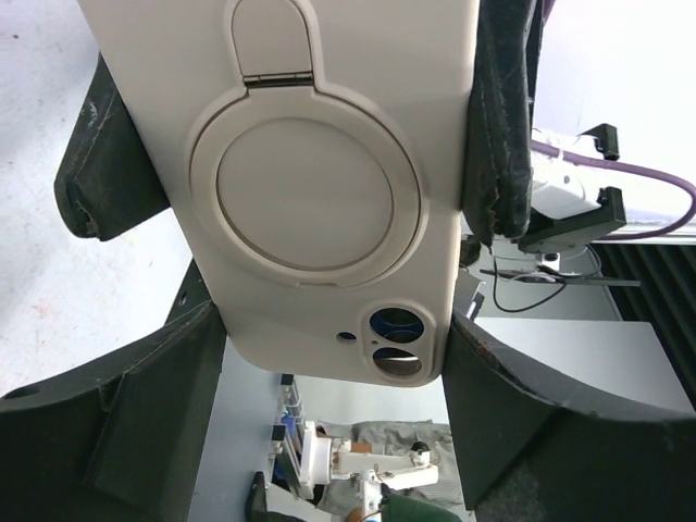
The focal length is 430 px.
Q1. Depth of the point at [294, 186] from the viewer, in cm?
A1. Somewhere near 10.2 cm.

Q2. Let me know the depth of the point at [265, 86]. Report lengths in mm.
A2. About 87 mm.

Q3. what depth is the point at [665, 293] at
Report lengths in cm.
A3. I'd say 276.7 cm.

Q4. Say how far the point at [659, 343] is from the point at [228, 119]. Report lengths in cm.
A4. Close to 342.5 cm.

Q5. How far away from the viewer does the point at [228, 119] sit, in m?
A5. Close to 0.092 m.

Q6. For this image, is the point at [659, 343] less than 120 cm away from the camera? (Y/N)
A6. N.

